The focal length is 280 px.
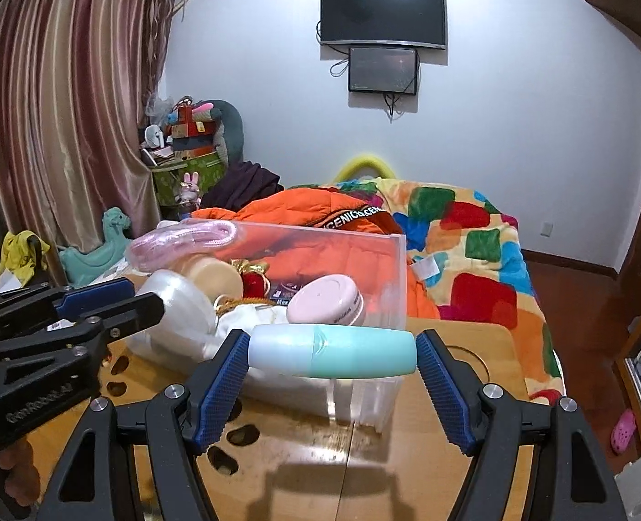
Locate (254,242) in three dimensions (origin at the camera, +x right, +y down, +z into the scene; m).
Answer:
(-0.074, -0.020, 0.307)

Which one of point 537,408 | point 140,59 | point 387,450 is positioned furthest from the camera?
point 140,59

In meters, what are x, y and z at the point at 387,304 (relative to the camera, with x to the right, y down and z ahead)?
(0.065, 0.043, 0.267)

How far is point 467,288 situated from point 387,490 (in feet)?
1.64

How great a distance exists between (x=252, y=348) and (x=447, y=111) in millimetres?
1735

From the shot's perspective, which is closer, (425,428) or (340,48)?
(425,428)

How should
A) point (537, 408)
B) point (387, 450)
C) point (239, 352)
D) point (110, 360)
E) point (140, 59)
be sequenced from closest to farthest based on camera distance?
1. point (537, 408)
2. point (239, 352)
3. point (387, 450)
4. point (110, 360)
5. point (140, 59)

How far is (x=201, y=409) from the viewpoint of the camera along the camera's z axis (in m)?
0.07

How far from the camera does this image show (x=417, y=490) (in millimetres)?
136

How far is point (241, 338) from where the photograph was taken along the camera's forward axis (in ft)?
0.35

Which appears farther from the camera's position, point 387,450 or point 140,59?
point 140,59

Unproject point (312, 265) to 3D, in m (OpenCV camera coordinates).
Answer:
(-0.009, 0.005, 0.307)

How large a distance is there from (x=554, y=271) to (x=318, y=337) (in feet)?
7.09

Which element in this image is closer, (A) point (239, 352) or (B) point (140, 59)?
(A) point (239, 352)

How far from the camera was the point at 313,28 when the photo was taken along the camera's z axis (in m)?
1.31

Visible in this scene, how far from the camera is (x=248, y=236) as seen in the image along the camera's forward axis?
0.997ft

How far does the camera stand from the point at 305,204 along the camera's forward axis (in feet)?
1.41

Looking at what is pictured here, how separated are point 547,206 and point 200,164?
228.9 cm

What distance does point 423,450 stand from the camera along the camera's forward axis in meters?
0.16

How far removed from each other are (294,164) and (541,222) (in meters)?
1.76

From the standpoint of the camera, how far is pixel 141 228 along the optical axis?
5.621ft

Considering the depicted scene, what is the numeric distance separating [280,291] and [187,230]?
116 millimetres

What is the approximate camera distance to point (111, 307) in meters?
0.11
